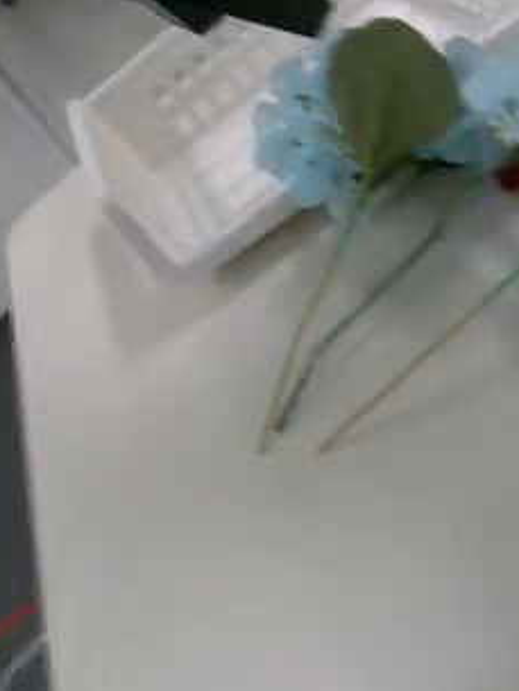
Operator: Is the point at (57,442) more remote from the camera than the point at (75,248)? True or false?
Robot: False
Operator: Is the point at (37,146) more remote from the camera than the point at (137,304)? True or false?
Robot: True
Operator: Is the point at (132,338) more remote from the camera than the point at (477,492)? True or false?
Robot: True
